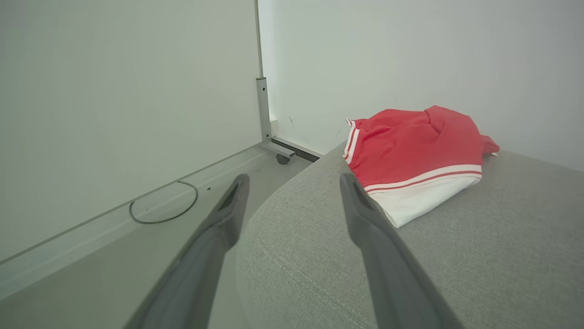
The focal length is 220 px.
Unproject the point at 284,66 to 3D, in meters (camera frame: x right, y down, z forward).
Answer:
(-0.028, -0.466, 0.957)

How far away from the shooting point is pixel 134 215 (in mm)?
812

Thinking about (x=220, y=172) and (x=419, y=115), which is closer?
(x=419, y=115)

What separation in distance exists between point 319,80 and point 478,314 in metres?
0.845

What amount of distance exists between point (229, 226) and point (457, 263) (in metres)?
0.281

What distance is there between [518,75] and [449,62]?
0.523 feet

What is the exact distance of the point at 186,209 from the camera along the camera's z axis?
86.1 cm

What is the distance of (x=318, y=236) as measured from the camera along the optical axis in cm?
30.1

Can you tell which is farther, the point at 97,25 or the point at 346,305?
the point at 97,25

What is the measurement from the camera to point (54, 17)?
0.470 m

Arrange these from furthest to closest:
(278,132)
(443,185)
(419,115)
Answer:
(278,132)
(419,115)
(443,185)

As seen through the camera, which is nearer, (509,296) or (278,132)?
(509,296)

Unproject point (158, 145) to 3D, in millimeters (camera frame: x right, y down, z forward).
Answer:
(-457, -99, 756)

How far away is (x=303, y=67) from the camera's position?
0.902 meters

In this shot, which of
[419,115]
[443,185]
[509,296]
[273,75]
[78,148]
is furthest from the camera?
[273,75]

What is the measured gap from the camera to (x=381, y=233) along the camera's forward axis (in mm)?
80

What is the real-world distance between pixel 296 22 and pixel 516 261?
36.92 inches

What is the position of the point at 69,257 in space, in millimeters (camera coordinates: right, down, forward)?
(-691, 256, 658)

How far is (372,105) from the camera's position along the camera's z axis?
30.84 inches

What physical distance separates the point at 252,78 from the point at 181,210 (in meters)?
0.603

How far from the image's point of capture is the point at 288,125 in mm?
1087

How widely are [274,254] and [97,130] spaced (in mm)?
660

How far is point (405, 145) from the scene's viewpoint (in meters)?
0.353
